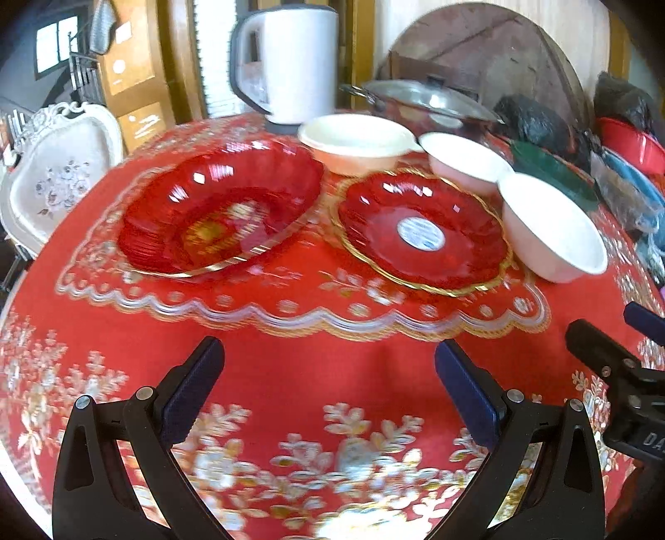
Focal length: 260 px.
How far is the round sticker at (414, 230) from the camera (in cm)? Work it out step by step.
True size ≈ 4.8 cm
Opposite edges: (398, 222), (444, 245)
Size in pixels = √((444 - 398)² + (245 - 222)²) = 51 px
Depth = focal length × true size / size in pixels = 260 × 4.8 / 51 = 24.5 cm
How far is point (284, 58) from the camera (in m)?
0.295
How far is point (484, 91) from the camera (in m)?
0.669
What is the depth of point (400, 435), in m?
0.120
